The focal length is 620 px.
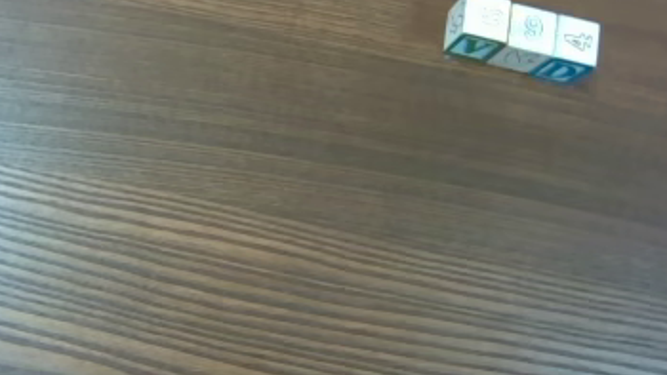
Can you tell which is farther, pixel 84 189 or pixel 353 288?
pixel 353 288

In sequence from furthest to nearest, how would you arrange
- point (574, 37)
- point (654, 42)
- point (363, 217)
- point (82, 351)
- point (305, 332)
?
point (654, 42), point (574, 37), point (363, 217), point (305, 332), point (82, 351)

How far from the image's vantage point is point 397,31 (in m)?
0.434

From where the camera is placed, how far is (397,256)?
39.8 cm

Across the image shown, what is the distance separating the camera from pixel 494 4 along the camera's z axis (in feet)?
1.385

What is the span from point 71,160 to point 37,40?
82 millimetres

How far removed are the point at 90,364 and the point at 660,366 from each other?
0.358 m

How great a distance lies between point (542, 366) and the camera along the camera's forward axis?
0.407 metres

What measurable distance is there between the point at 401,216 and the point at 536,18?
0.153 meters

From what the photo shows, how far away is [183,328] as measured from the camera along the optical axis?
1.163 feet

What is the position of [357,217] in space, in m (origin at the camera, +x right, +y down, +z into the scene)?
(0.013, 0.020, 0.397)

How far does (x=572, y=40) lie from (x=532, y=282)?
15.6 cm

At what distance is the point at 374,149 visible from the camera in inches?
16.17

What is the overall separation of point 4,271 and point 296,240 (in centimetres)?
17.6

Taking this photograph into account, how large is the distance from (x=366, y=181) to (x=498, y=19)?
13.2 cm

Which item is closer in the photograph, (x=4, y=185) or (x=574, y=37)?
(x=4, y=185)

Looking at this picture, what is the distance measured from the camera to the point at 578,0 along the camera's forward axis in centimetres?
47.5

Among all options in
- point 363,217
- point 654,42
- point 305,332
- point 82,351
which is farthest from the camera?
point 654,42

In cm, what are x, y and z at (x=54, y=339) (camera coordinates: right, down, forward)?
(-16.1, 8.8, 33.4)

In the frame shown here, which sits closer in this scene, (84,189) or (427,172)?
(84,189)

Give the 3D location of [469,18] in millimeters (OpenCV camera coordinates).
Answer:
(83, -106, 416)

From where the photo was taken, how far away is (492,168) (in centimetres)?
42.8

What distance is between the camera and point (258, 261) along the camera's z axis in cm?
37.5
